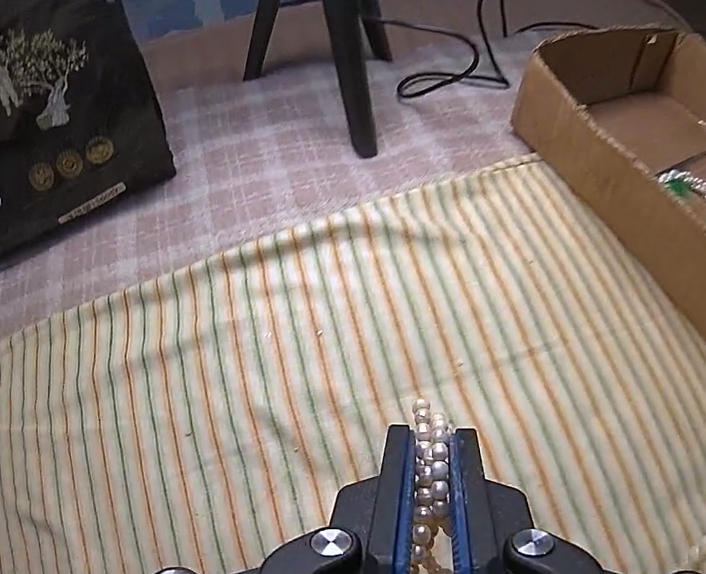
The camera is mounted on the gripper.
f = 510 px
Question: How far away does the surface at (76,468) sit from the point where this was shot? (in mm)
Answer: Around 204mm

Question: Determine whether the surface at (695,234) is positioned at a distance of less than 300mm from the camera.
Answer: Yep

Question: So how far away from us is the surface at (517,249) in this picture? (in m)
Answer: Around 0.261m

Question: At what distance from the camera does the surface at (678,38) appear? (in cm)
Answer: Around 30.3cm

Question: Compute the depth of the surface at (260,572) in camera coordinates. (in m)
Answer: Around 0.071m

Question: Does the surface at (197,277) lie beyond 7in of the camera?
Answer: Yep

